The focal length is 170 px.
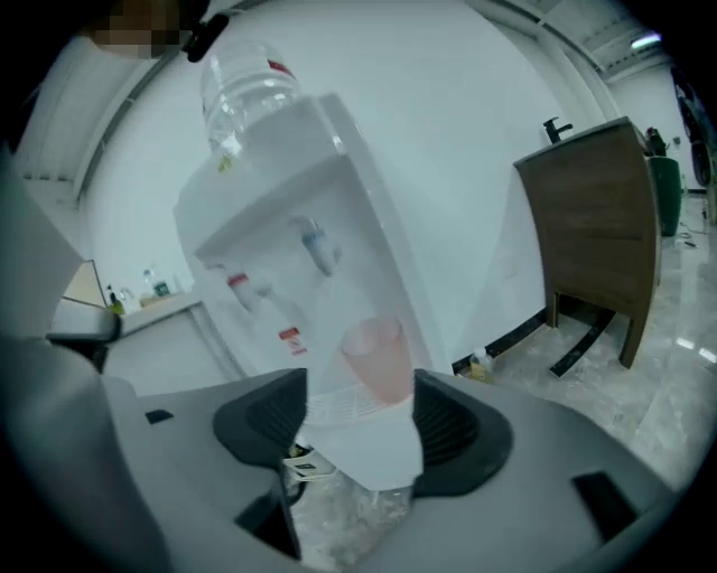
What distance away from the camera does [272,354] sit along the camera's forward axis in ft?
0.781

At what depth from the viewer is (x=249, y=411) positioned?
0.147 feet

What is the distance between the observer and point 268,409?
55 mm

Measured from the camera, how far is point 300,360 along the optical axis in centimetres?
24.2

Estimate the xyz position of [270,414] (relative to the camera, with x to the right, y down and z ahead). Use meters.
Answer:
(-0.037, 0.054, 0.055)

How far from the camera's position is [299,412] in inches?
3.10

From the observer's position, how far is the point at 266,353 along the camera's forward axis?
237 millimetres

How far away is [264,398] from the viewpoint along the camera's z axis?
5.4 centimetres

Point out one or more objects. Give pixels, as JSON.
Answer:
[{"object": "red tap", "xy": [240, 282]}, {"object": "blue tap", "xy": [316, 244]}]

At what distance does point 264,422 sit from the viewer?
0.169 feet
